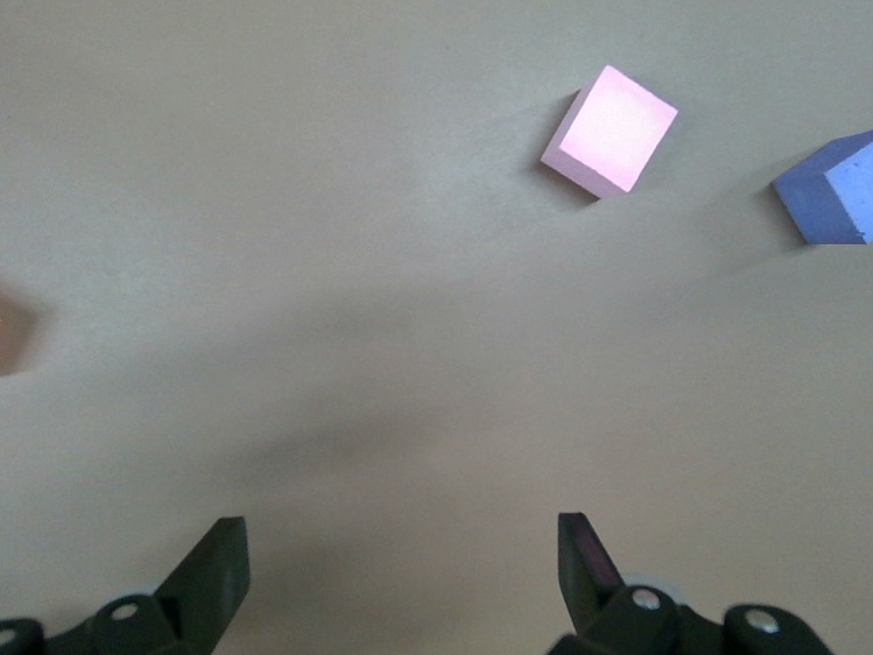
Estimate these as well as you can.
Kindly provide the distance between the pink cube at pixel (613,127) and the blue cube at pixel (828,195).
16.7 centimeters
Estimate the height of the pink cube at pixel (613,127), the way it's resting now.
5.8 centimeters
